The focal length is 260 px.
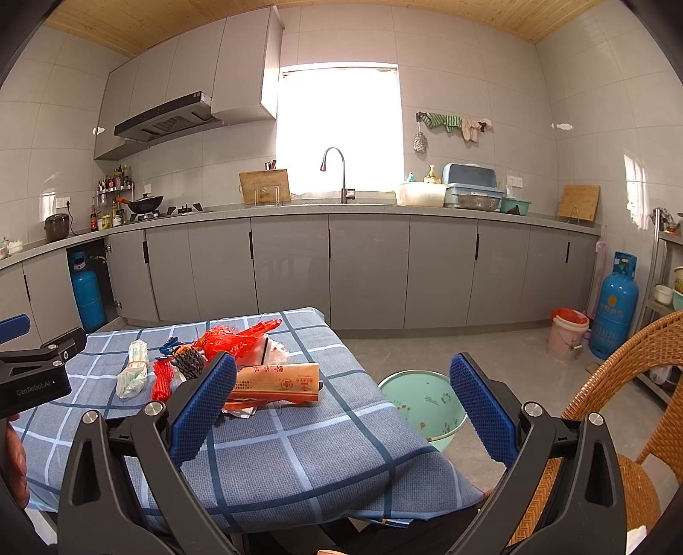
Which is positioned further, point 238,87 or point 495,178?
point 495,178

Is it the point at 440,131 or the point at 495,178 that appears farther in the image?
the point at 440,131

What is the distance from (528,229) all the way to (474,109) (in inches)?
43.46

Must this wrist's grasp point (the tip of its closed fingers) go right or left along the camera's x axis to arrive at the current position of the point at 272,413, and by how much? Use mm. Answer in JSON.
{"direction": "left", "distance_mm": 108}

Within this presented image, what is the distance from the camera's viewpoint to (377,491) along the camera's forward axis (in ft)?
0.81

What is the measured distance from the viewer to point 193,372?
338mm

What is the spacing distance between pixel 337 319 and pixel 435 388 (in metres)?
0.94

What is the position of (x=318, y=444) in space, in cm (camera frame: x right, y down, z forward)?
(-3.1, 21.5, 29.9)

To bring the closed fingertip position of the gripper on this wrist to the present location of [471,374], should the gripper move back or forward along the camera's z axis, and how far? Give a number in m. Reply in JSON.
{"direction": "back", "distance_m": 0.038}

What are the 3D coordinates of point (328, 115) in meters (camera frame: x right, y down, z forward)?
(-0.100, -1.233, 1.690)

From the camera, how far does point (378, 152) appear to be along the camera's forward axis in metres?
1.75

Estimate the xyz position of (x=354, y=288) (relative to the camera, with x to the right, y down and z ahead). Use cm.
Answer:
(6.9, 4.3, 144.4)

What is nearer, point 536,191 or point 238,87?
point 238,87

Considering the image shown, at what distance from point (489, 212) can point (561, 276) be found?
0.81 m

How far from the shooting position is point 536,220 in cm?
128.4

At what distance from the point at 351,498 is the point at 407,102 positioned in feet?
7.14

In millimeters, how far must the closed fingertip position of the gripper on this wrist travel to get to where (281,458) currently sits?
248

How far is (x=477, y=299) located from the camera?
4.741 feet

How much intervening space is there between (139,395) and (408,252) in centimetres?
131.4

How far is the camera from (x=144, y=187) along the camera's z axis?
72.03 inches

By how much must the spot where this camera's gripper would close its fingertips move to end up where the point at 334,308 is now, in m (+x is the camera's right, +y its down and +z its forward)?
(-0.047, 0.120, 1.353)

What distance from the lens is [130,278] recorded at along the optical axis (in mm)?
1464

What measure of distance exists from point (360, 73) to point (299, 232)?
144.8 centimetres

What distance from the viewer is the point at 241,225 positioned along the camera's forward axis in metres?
1.36

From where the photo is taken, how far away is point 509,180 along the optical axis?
174.5 centimetres
